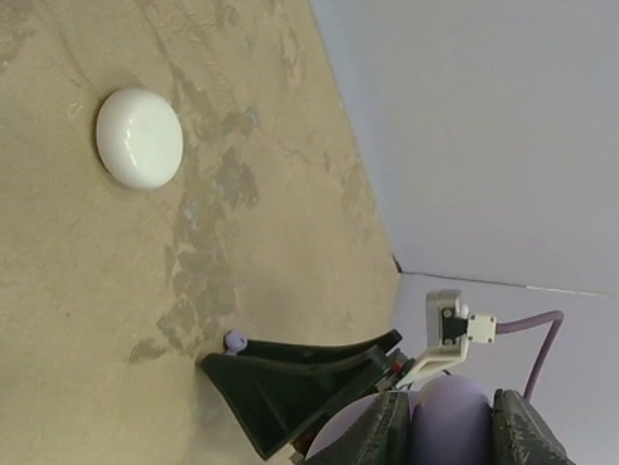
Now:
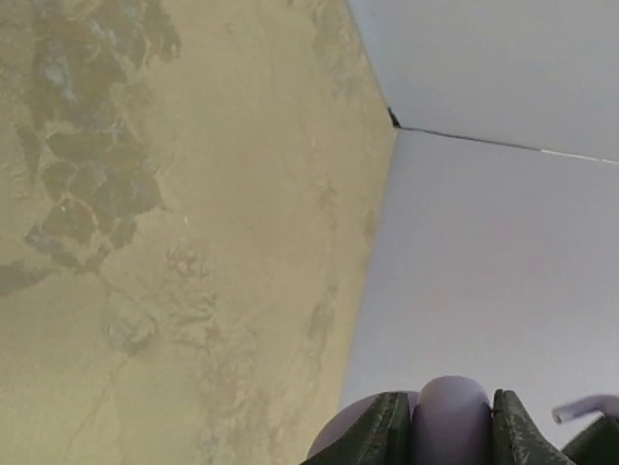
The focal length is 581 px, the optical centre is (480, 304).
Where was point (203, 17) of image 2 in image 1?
[273, 178]
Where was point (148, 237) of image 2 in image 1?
[225, 335]
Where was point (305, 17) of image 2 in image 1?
[337, 180]
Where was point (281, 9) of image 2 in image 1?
[321, 174]
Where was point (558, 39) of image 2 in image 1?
[534, 192]
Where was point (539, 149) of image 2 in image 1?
[524, 285]
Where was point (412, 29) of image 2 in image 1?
[416, 189]
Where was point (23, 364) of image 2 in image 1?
[141, 418]
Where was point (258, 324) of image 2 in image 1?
hidden
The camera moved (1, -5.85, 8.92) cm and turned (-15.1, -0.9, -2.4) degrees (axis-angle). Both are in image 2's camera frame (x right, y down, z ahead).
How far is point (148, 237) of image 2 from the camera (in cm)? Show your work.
In image 1: (225, 335)
Lens distortion: small
Without the rotation = (225, 335) rotated by (15.1, 0.9, 2.4) degrees = (232, 170)
Disparity in x = 232 - 148 = 84 px
Pixels from centre = 232 - 480 = -248 px
Depth = (focal length × move right - pixels from centre × move ahead) / disparity = (581 × 1 - (-248) × 8.92) / 84 = (581 - (-2212.16)) / 84 = 2793.16 / 84 = 33.3 cm
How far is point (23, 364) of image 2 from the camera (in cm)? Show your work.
In image 1: (141, 418)
Lens distortion: too large to triangulate
Depth ≈ 25.5 cm
